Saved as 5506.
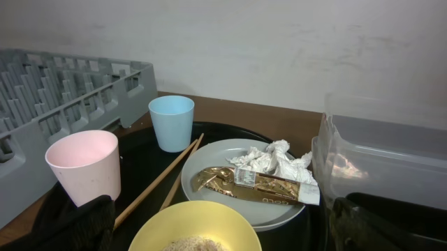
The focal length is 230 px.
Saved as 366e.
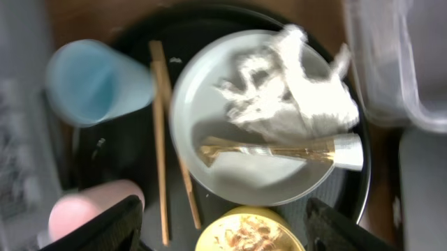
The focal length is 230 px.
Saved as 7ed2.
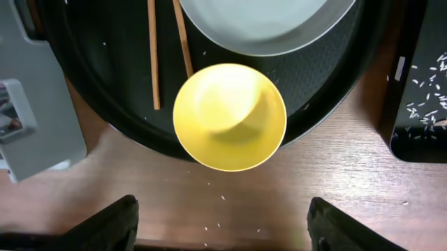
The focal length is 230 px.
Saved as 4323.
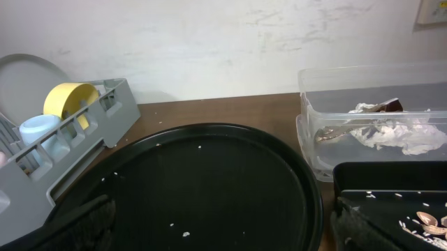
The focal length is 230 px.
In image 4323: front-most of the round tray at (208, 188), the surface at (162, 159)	The round tray at (208, 188).
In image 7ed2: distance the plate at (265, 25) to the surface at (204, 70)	3 inches.
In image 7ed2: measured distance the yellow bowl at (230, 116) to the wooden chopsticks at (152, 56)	5 inches.
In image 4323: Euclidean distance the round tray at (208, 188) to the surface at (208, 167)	2 inches.
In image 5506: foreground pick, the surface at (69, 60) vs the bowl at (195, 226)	The bowl at (195, 226).
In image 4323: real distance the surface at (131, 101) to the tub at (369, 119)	20 inches.
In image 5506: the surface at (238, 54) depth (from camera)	23 inches.
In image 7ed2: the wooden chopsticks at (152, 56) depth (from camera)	10 inches.
